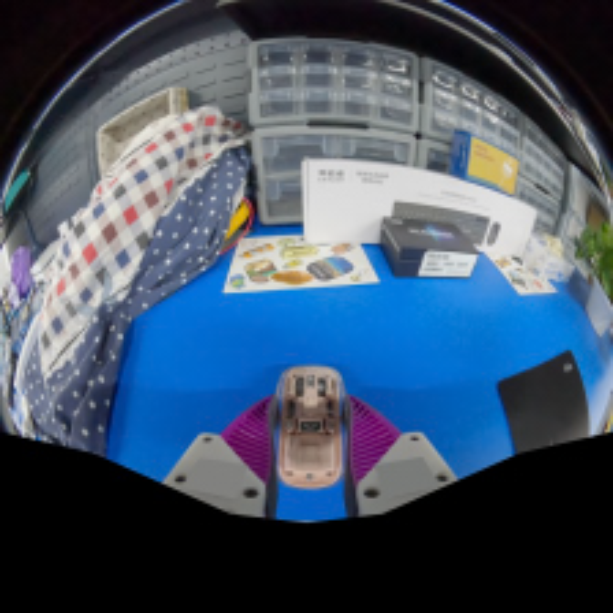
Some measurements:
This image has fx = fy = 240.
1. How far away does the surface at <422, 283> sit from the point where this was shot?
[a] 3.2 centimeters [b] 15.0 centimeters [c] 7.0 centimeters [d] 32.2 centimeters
[d]
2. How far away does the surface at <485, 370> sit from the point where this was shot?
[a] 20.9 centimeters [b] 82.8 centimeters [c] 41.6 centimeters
[a]
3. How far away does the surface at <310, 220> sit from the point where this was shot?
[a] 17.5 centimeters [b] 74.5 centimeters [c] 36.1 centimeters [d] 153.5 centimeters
[c]
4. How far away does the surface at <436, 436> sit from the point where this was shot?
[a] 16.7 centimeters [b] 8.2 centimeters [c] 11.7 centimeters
[a]
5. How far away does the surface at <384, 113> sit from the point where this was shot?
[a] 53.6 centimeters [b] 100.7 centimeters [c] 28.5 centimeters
[c]
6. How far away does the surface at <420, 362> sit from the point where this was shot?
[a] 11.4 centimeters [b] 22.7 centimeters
[b]
